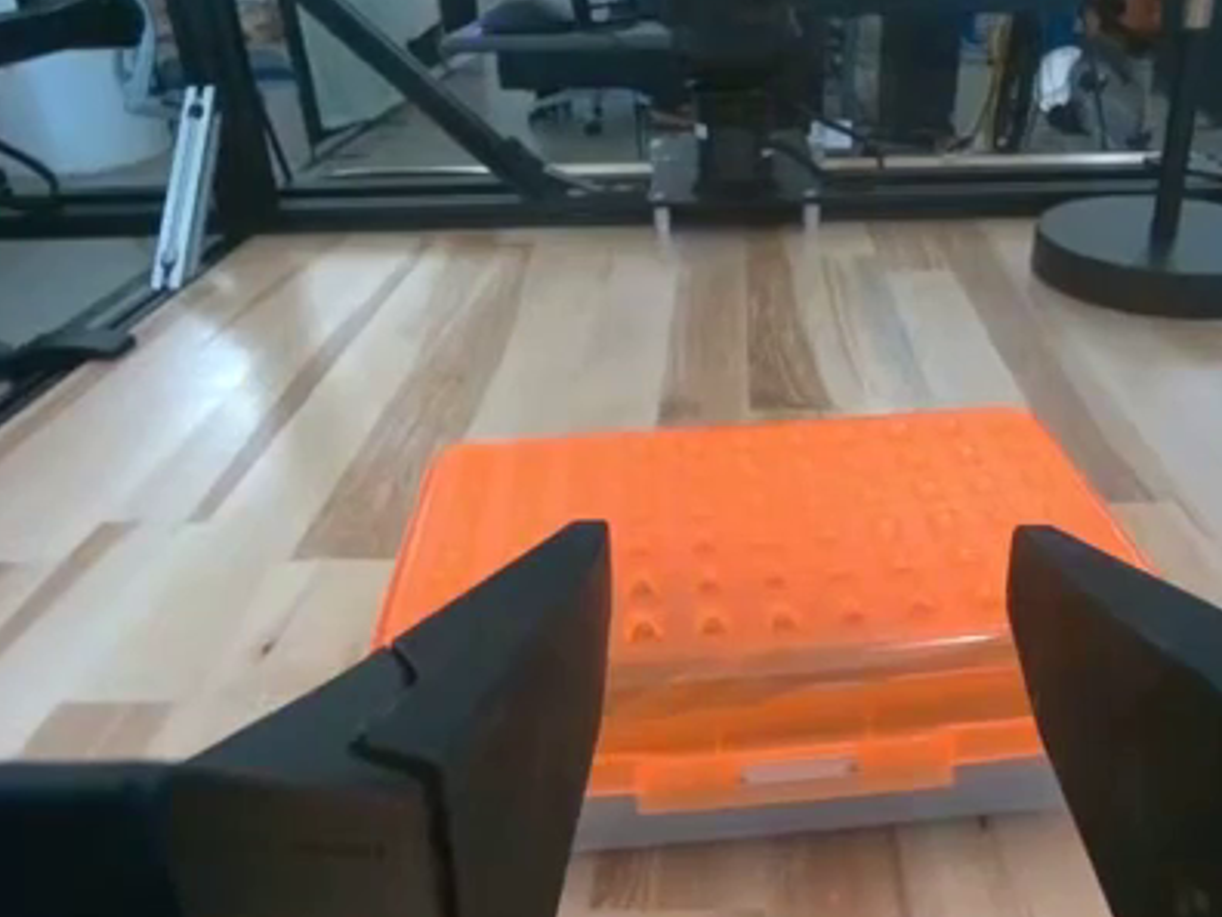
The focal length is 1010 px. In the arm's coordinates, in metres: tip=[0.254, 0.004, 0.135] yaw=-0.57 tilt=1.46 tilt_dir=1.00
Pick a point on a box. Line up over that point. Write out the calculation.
Box: at (763, 597)
Spot straight below the gripper: below the image
Offset right in the image ~ 0.002 m
Offset up in the image ~ 0.118 m
Image right, in the arm's axes = (cos(yaw), sin(yaw)) = (cos(-0.57), sin(-0.57)) = (0.842, -0.540)
Image up, in the arm's axes = (-sin(yaw), cos(yaw)) = (0.540, 0.842)
Move = offset right * image right + offset up * image up = 0.002 * (0.842, -0.540) + 0.118 * (0.540, 0.842) = (0.065, 0.098) m
New position = tip + move = (0.254, 0.004) + (0.065, 0.098) = (0.319, 0.102) m
Distance to move = sqrt(0.065**2 + 0.098**2) = 0.118 m
Lined up to begin with (within 0.02 m)? 0.118 >= 0.02, so no
